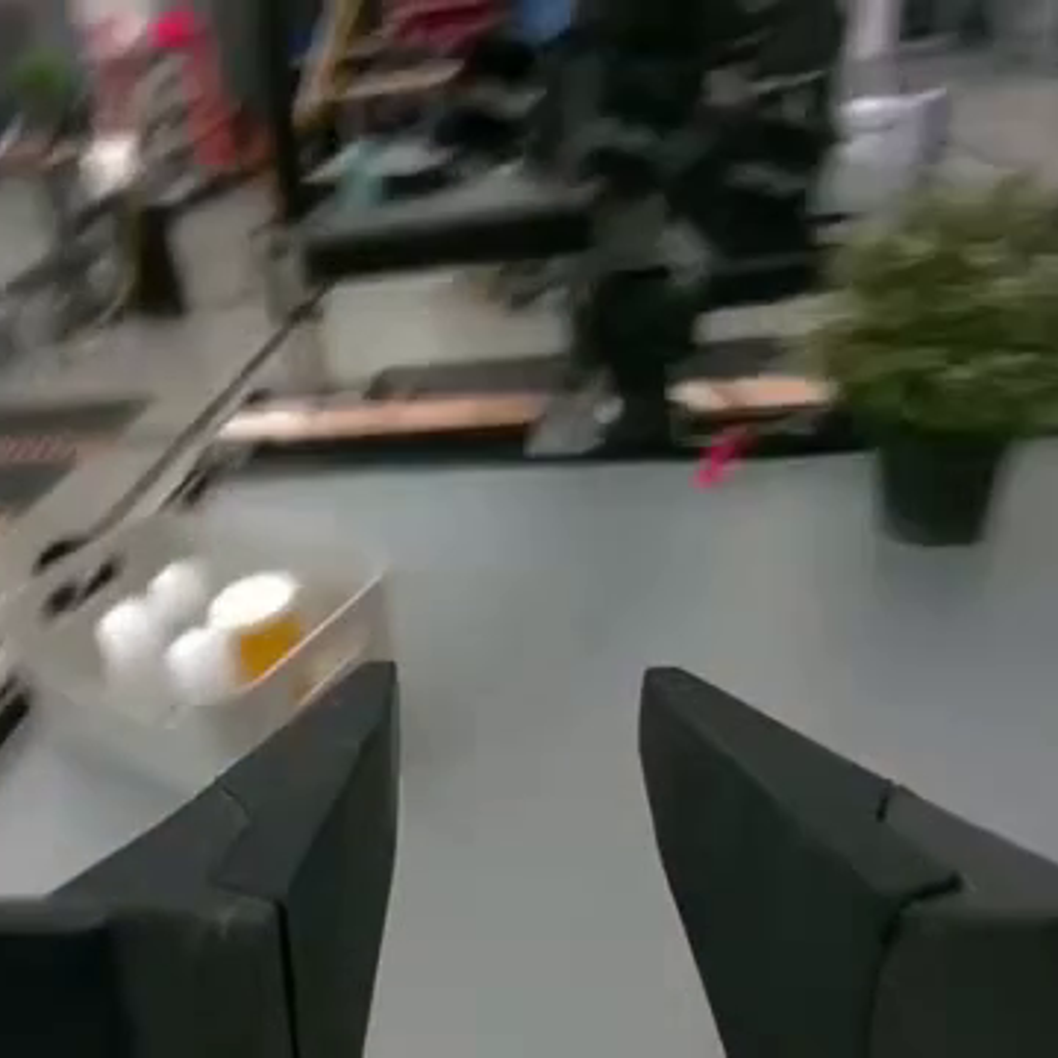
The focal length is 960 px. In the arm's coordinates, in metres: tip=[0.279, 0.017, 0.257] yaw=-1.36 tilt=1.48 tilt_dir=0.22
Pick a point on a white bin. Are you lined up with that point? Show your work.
White bin: pixel (210, 636)
Going straight down, the gripper lands: below the picture
Error right in the picture ≈ -0.149 m
Error up in the picture ≈ 0.336 m
Picture right, in the arm's axes = (cos(yaw), sin(yaw)) = (cos(-1.36), sin(-1.36)) = (0.209, -0.978)
Picture up, in the arm's axes = (-sin(yaw), cos(yaw)) = (0.978, 0.209)
Move = error right × picture right + error up × picture up = -0.149 × (0.209, -0.978) + 0.336 × (0.978, 0.209) = (0.297, 0.216) m
Target = tip + move = (0.279, 0.017) + (0.297, 0.216) = (0.576, 0.233) m
Distance to move = √(0.297² + 0.216²) = 0.367 m
Lined up (within 0.02 m)? 0.367 ≥ 0.02, so no
